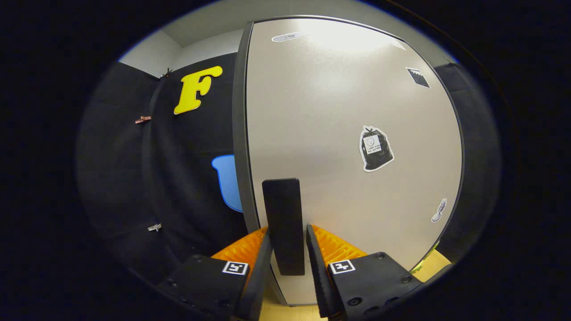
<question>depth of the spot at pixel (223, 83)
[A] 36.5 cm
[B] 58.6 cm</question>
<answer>B</answer>
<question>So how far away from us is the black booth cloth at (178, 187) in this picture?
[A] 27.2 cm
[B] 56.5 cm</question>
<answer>B</answer>
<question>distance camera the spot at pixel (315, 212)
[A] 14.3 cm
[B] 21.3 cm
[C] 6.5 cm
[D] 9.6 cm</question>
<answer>A</answer>
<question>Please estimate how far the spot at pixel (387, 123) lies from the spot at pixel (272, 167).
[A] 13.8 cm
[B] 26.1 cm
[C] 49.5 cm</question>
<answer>A</answer>
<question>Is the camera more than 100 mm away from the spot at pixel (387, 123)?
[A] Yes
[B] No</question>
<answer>A</answer>
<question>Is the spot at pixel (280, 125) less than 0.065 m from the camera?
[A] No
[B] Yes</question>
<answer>A</answer>
